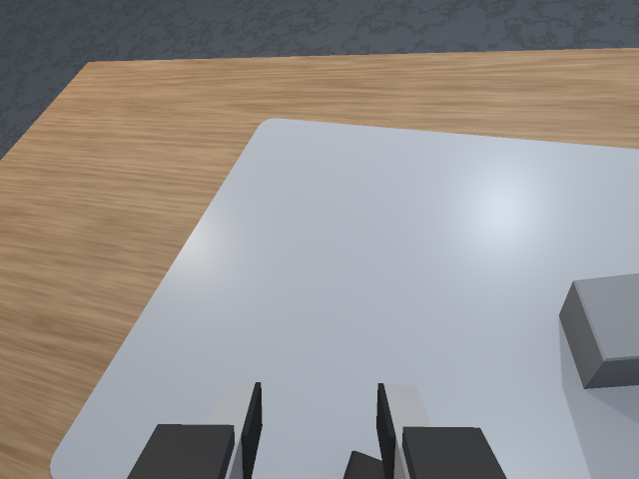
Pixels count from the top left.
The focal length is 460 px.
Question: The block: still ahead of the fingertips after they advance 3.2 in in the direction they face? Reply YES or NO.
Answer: YES

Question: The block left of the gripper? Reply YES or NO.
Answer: NO

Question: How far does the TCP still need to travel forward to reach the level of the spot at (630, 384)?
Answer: 4.6 in

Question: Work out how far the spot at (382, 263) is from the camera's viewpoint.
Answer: 15.2 in

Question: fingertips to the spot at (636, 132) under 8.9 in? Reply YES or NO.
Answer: NO

